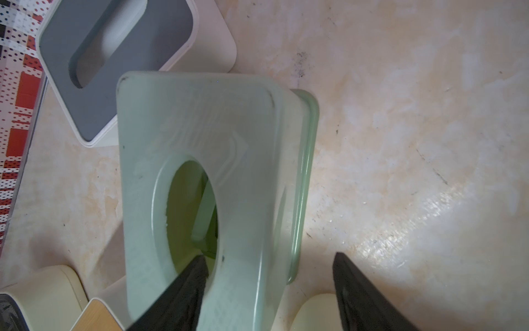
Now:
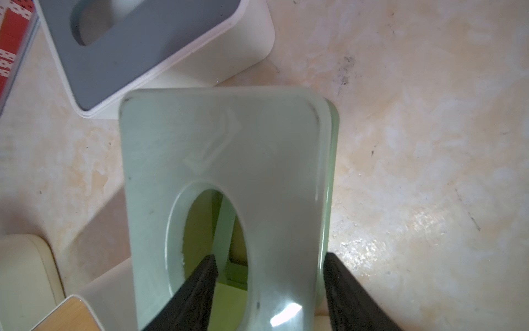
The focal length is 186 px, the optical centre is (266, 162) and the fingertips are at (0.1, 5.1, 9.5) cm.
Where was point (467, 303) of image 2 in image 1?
[452, 257]
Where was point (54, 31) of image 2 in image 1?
[58, 81]
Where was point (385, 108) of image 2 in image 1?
[340, 89]
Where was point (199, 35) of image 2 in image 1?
[168, 59]
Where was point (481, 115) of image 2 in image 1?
[424, 78]
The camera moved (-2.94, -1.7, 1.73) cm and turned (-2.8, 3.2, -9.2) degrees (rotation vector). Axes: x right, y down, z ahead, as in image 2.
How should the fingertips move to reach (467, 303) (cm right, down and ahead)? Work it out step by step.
Match in image 1: (452, 257)
Lens distortion: small
Corrected for the turn = (452, 257) rotated by (2.8, -3.2, 9.2) degrees = (413, 267)
Disparity in x = 413 - 467 = -54 px
Pixels from centre = 413 - 266 = 147 px
Depth = (focal length * move right - pixels from centre * move ahead) / disparity = (186 * (-2.94) - 147 * 1.73) / (-54) = (-546.84 - 254.31) / (-54) = -801.15 / (-54) = 14.8 cm
Right of the camera ≈ 16.1 cm
Down from the camera ≈ 10.5 cm
From the fingertips = (right, down, depth) - fingertips = (16.1, 10.5, 14.8) - (0.1, 5.1, 9.5) = (16.0, 5.4, 5.3) cm
Between the fingers? no
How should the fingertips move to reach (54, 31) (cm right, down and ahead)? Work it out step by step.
Match in image 1: (58, 81)
Lens distortion: small
Corrected for the turn = (58, 81) rotated by (2.8, -3.2, 9.2) degrees = (45, 27)
Disparity in x = 45 - 54 = -9 px, too small to triangulate
Depth by eye ≈ 16.1 cm
Right of the camera ≈ -18.4 cm
Down from the camera ≈ -10.6 cm
From the fingertips = (right, down, depth) - fingertips = (-18.4, -10.6, 16.1) - (0.1, 5.1, 9.5) = (-18.5, -15.7, 6.6) cm
Between the fingers? no
